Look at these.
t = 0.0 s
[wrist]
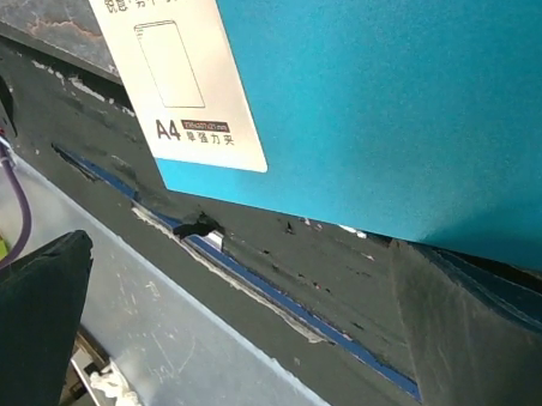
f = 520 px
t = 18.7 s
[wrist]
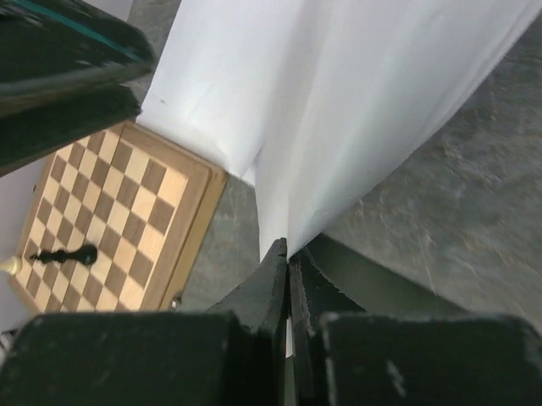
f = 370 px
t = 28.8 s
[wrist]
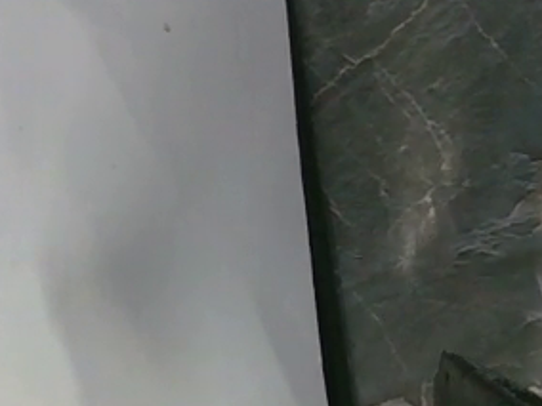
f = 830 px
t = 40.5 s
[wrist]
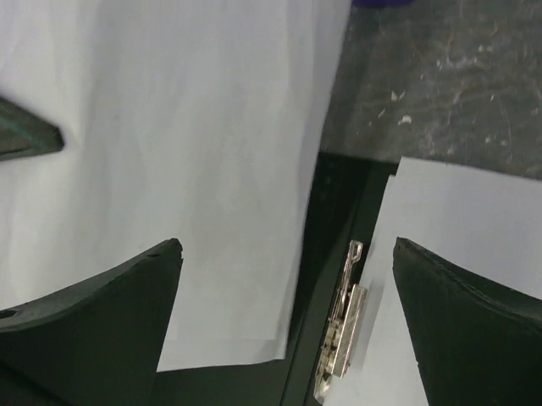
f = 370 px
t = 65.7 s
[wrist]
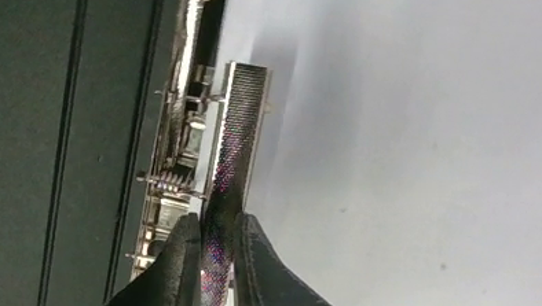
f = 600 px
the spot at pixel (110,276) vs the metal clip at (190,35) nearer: the metal clip at (190,35)
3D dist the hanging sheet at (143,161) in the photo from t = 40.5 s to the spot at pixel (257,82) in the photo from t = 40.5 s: 0.086 m
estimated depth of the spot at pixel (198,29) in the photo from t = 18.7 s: 0.404 m
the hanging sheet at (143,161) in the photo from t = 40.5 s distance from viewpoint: 0.227 m
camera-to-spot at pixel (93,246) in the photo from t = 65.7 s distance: 0.175 m
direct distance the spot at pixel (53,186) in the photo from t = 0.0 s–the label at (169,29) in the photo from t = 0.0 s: 0.286 m
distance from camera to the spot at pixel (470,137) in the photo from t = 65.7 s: 0.164 m
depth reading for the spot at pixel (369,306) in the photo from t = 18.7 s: 0.279 m
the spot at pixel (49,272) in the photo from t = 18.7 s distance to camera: 0.479 m
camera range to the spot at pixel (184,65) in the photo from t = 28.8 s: 0.171 m
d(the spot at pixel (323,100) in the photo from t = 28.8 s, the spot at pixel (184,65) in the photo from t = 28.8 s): 0.029 m
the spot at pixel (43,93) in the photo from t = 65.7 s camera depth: 0.163 m
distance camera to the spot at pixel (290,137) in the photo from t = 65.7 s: 0.165 m
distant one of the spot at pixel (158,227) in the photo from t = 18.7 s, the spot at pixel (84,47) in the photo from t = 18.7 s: the spot at pixel (158,227) in the photo from t = 18.7 s
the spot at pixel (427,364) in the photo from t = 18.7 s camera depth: 0.030 m
